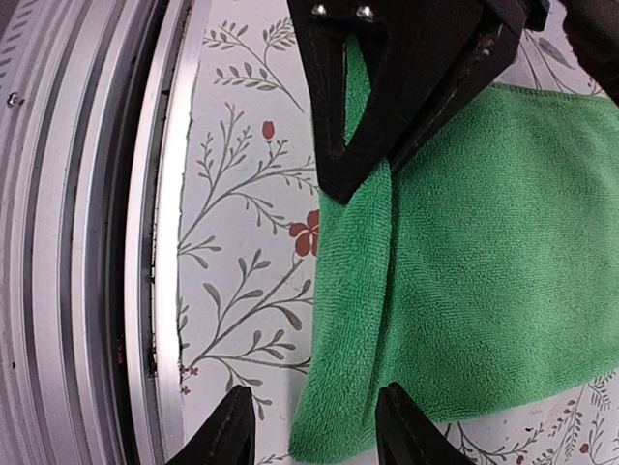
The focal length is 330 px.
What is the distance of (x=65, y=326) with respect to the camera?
0.417 ft

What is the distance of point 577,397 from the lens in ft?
0.43

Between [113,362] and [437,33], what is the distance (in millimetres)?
189

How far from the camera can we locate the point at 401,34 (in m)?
0.07

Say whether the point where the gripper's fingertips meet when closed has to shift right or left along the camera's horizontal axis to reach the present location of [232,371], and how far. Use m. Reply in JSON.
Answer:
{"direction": "left", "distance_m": 0.035}

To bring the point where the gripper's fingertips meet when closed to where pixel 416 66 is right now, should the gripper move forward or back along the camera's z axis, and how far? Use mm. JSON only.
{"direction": "back", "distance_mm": 22}

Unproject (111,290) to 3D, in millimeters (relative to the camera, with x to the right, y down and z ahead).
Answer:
(-101, 30, 144)

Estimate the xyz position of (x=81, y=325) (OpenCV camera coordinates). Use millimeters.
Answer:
(-110, 46, 127)

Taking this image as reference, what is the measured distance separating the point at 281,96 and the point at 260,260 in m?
0.07

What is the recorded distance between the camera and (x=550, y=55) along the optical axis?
151 mm

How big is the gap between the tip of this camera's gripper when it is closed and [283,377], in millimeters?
39

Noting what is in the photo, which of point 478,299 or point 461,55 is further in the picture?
point 478,299

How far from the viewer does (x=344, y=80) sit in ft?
0.35

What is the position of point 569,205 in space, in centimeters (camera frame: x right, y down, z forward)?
(13.0, -1.2, 13.1)

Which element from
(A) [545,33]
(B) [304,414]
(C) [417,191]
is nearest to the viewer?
(B) [304,414]

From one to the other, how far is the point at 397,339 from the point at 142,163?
14.6 centimetres

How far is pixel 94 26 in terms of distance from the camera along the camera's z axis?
142 mm

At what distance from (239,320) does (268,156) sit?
0.07m

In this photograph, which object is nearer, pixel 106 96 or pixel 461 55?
pixel 461 55

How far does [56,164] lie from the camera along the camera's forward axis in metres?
0.13

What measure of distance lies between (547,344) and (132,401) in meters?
0.21

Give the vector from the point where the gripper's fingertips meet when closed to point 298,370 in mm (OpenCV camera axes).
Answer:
(-7, 6, 36)

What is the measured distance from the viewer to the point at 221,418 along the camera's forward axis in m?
0.07

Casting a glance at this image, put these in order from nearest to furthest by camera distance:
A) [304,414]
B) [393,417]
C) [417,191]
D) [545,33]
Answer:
[393,417], [304,414], [417,191], [545,33]

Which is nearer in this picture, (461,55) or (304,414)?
(461,55)

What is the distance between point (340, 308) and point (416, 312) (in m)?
0.03

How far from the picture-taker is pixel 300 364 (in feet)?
0.42
